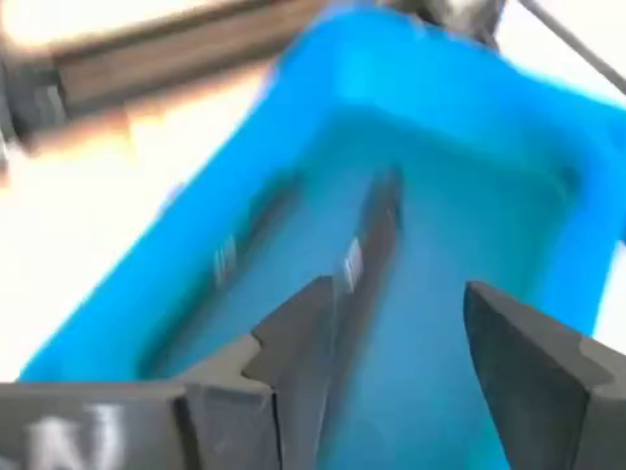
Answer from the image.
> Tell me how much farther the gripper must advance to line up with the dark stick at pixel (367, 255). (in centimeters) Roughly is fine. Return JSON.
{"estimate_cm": 12}
